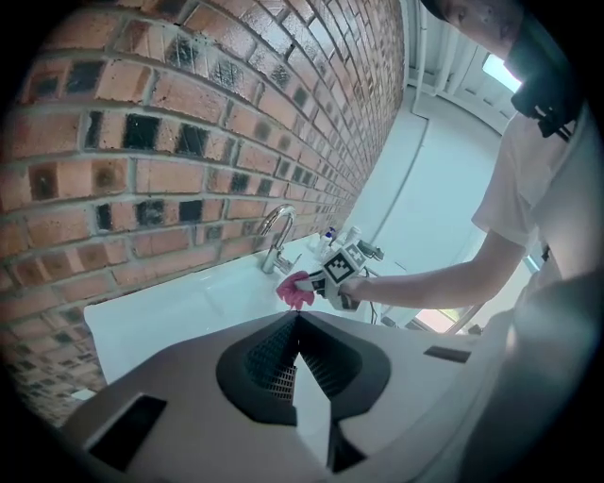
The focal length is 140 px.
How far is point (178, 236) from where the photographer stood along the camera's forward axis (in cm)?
23.2

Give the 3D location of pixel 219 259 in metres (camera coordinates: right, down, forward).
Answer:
(-0.220, 0.059, 0.365)

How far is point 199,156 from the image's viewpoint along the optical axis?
0.188 meters

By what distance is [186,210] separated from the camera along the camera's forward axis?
0.222 m

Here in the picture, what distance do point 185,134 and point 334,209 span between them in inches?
37.87

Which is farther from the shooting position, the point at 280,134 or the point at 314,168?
the point at 314,168

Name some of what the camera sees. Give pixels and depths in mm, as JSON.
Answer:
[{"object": "cloth", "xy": [295, 290], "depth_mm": 401}, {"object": "faucet", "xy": [270, 258], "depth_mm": 468}]

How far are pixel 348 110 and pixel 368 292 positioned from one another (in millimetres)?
641

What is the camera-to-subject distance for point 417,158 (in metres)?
1.124

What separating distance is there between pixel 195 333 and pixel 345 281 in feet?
1.200

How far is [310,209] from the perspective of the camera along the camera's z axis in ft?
2.208

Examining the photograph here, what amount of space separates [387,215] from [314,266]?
3.932 feet

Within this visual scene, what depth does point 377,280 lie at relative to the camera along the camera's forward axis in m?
0.303

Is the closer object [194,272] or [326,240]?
[194,272]

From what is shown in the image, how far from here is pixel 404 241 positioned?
1355 millimetres

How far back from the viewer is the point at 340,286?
315mm

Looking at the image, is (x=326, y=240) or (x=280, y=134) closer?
(x=280, y=134)

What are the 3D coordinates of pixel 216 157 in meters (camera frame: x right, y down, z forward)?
(-0.146, -0.146, 0.213)
